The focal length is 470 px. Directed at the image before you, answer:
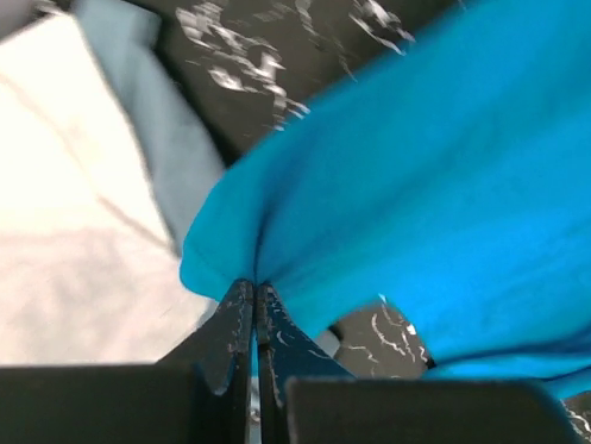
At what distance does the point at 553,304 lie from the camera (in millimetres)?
306

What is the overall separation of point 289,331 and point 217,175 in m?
0.282

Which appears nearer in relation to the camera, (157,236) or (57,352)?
(57,352)

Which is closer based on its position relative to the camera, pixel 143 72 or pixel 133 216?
pixel 143 72

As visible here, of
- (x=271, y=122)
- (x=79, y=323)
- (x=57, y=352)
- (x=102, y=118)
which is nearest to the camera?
(x=57, y=352)

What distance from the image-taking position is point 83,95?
0.391m

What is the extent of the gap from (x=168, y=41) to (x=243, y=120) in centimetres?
9.6

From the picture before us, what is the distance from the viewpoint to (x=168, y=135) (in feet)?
1.238

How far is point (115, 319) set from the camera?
339 mm

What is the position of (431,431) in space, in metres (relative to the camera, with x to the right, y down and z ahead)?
(0.010, 0.016, 0.035)

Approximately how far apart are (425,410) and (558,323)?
1.056 ft

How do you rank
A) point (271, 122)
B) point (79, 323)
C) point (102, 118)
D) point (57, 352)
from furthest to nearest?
1. point (102, 118)
2. point (271, 122)
3. point (79, 323)
4. point (57, 352)

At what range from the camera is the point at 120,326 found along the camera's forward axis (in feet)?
1.106

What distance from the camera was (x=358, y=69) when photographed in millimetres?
334

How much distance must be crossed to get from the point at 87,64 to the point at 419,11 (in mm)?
270

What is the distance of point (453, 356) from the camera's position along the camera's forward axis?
1.155 ft

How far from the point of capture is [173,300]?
0.366 metres

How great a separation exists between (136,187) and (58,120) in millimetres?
85

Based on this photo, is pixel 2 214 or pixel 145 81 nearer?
pixel 2 214

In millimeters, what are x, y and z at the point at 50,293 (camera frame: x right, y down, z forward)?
(-178, 52, 322)

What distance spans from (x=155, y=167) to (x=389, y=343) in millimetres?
249

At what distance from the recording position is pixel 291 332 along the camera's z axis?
0.100 m

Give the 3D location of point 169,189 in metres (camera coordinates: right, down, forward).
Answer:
(-0.106, -0.027, 0.385)
